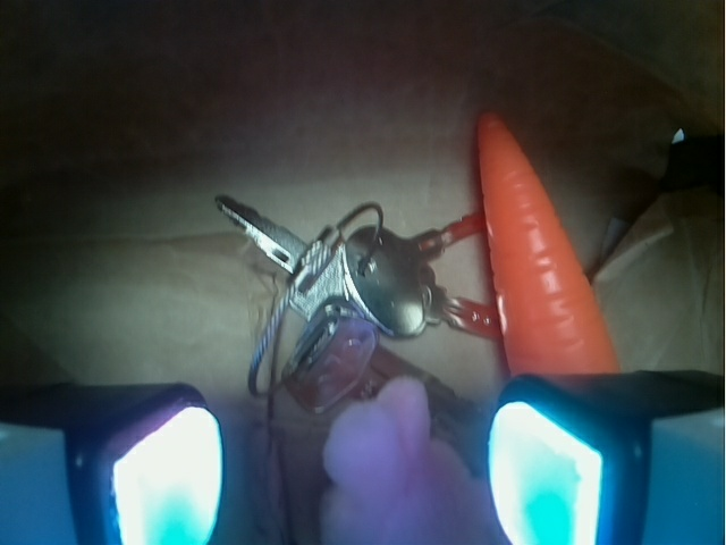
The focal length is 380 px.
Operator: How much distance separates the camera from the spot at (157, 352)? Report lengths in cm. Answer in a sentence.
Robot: The camera sees the spot at (157, 352) at a depth of 9.4 centimetres.
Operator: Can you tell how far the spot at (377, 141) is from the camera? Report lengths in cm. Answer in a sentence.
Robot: The spot at (377, 141) has a depth from the camera of 10.6 centimetres.
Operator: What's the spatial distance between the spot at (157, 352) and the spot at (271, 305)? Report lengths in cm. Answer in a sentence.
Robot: distance from the spot at (157, 352) to the spot at (271, 305) is roughly 3.1 centimetres
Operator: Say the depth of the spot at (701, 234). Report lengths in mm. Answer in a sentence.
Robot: In camera coordinates, the spot at (701, 234) has a depth of 119 millimetres.
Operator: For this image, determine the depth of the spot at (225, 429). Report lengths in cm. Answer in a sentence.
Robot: From the lens, the spot at (225, 429) is about 9.4 centimetres away.
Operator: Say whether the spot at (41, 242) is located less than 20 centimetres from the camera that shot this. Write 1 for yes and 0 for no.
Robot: 1
